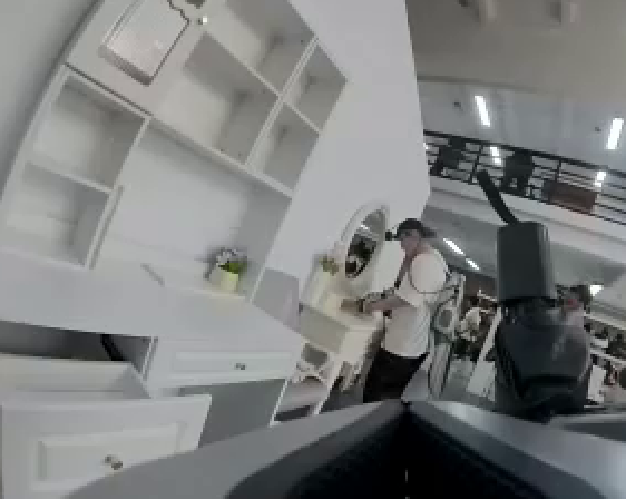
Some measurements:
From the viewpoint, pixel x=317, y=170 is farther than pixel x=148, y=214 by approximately 2.0 ft.
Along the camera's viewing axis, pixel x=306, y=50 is 4.4 ft out.
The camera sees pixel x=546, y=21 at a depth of 12.8 ft.
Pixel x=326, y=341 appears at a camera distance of 6.6 ft.
